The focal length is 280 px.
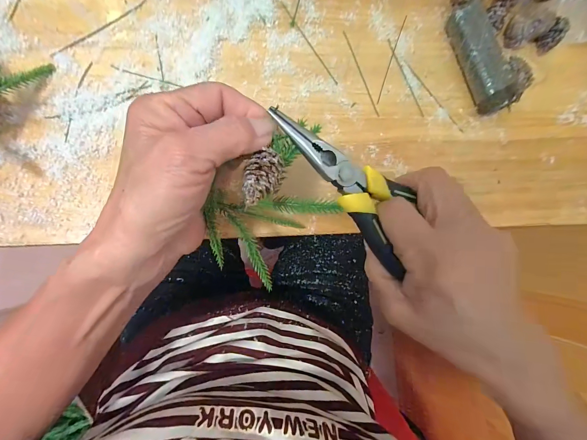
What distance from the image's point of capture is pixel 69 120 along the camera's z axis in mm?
232

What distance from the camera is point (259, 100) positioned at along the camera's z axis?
259mm

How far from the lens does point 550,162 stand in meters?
0.30

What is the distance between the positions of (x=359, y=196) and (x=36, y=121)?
0.887 ft

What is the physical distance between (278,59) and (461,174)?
0.713ft

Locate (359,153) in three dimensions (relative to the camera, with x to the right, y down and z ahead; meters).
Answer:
(0.065, -0.065, 0.272)

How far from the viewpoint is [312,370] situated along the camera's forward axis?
0.929 feet

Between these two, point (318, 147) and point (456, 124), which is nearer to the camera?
point (318, 147)

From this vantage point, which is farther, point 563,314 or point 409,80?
point 563,314

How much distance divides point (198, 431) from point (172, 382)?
8.2 centimetres

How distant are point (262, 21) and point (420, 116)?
180 millimetres

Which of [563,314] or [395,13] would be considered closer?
[395,13]

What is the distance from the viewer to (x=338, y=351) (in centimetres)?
33.7

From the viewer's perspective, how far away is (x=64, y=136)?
0.761ft

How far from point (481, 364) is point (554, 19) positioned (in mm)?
356

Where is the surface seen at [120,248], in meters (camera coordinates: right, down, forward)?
(-0.087, 0.014, 0.140)

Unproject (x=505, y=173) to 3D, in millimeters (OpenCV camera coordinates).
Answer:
(223, -49, 292)

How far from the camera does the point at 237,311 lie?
12.68 inches

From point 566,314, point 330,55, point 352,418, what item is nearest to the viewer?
point 352,418

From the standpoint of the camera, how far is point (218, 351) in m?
0.28

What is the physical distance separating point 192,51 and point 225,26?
0.04 meters

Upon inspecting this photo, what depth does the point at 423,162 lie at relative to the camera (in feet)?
0.92

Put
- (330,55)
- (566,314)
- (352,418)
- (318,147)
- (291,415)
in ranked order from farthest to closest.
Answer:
(566,314) > (330,55) > (352,418) > (291,415) > (318,147)
